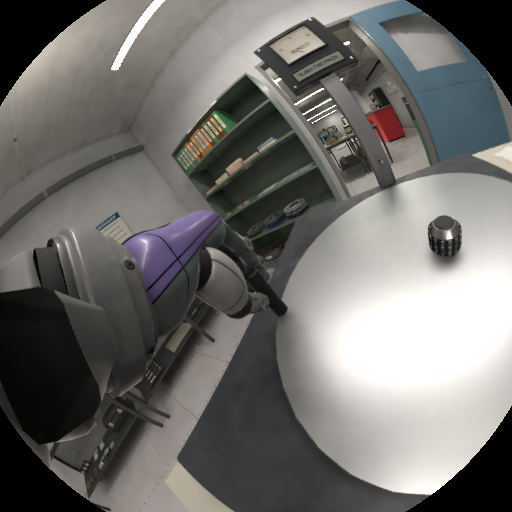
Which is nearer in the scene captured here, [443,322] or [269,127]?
[443,322]

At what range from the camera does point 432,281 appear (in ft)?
0.316

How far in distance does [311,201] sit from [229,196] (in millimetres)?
1093

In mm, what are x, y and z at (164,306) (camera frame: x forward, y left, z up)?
(57, 33, -18)

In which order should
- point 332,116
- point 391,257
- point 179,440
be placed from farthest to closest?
1. point 332,116
2. point 179,440
3. point 391,257

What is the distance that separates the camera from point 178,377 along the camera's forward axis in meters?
1.554

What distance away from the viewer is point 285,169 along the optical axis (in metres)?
1.818

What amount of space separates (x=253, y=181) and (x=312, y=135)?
900 millimetres

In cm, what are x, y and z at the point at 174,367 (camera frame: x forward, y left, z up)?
(175.3, 100.9, -138.0)

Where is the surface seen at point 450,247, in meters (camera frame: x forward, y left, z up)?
(0.086, -0.164, 0.007)

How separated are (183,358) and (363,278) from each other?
2.299m

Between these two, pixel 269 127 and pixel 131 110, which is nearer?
pixel 269 127

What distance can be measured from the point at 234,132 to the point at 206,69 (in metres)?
1.110

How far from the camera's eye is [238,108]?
1.509 metres

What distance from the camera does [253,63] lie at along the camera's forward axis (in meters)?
1.101

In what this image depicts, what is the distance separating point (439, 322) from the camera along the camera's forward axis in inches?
2.81

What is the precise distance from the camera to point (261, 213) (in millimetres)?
2307

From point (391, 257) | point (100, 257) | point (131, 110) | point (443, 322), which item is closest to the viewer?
point (100, 257)

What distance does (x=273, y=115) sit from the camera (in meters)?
1.460

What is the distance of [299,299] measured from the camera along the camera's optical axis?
0.197 meters

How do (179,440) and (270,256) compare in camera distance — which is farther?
(270,256)

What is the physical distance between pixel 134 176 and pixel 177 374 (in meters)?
2.835

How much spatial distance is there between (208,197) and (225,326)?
1545mm
